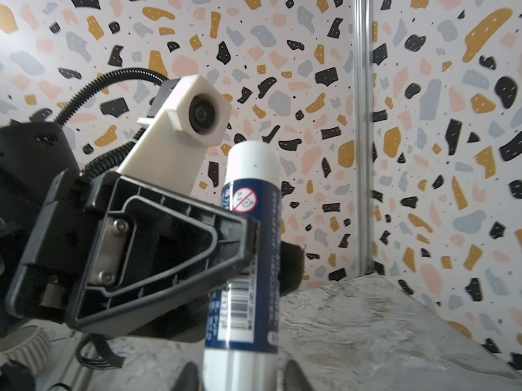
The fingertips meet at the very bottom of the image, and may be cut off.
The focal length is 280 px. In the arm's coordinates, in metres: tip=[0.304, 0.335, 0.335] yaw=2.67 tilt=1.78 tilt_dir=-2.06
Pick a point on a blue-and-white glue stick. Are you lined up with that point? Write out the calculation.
Blue-and-white glue stick: at (269, 256)
Where the gripper would land if it went straight down: (237, 376)
Offset right in the picture ≈ 0.015 m
Offset up in the picture ≈ 0.011 m
Picture right, in the arm's axes = (cos(yaw), sin(yaw)) = (cos(2.67), sin(2.67)) = (-0.891, 0.454)
Picture up, in the arm's axes = (-sin(yaw), cos(yaw)) = (-0.454, -0.891)
Move = offset right * picture right + offset up * picture up = 0.015 * (-0.891, 0.454) + 0.011 * (-0.454, -0.891) = (-0.018, -0.003) m
Target = tip + move = (0.304, 0.335) + (-0.018, -0.003) = (0.286, 0.332) m
Length of the move = sqrt((-0.018)^2 + (-0.003)^2) = 0.018 m
Lined up (within 0.02 m)? 0.018 < 0.02, so yes
